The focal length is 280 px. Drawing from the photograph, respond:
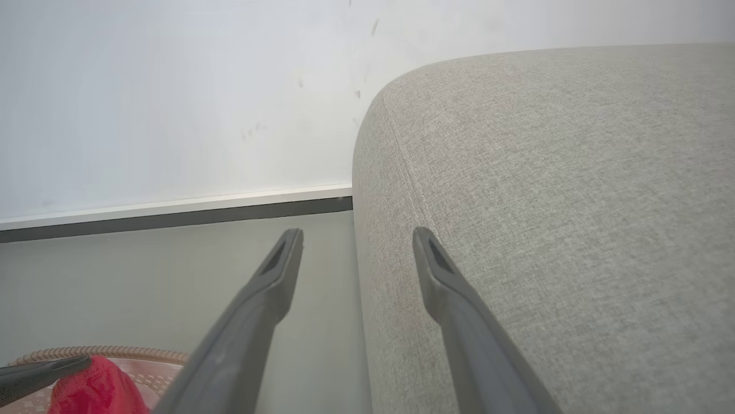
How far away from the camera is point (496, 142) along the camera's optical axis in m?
0.17

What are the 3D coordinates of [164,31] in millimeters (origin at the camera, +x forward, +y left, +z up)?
(380, 287, 280)

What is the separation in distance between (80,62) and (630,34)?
84.9cm

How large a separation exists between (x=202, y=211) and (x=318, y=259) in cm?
28.9

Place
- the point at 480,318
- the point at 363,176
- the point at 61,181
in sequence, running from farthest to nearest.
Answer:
the point at 61,181 > the point at 363,176 > the point at 480,318

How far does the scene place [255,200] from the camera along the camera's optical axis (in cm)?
58.7

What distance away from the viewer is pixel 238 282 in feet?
1.72

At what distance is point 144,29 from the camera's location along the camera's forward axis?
37.6cm

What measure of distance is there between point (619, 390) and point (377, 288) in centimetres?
12.8

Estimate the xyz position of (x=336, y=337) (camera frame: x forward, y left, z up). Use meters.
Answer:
(0.448, 0.049, -0.173)

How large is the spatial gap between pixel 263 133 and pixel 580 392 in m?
0.53

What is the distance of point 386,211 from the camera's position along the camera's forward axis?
19.8 centimetres

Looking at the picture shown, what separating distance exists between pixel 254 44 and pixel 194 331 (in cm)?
46.2

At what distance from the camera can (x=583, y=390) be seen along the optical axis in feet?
0.28

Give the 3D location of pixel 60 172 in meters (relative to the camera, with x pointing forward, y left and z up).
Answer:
(0.523, 0.609, 0.113)

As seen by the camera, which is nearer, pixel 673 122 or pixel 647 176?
pixel 647 176

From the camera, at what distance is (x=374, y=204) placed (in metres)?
0.23

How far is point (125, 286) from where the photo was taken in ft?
1.72

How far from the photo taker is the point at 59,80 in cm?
41.0

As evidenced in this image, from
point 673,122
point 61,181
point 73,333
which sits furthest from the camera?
point 61,181

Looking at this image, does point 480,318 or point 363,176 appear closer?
point 480,318

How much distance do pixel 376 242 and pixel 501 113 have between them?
4.77 inches
